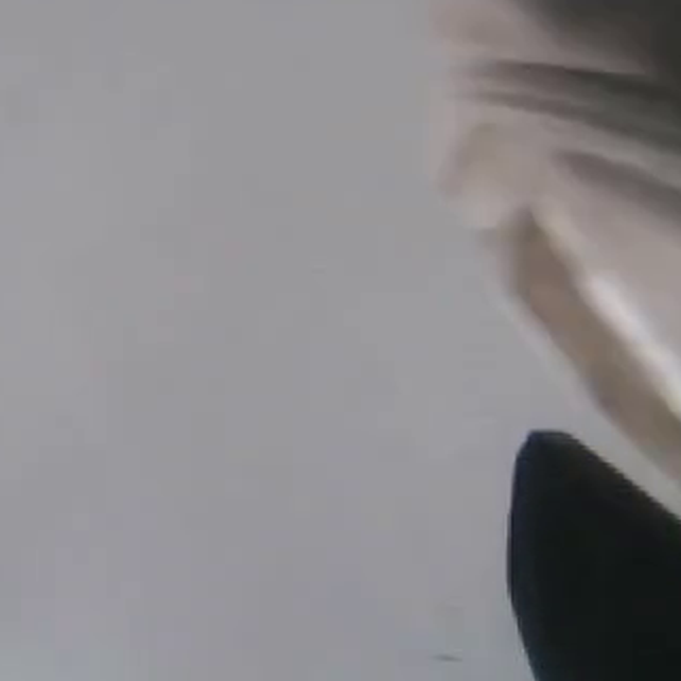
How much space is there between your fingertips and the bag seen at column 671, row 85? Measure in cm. Approximately 21.4 centimetres.
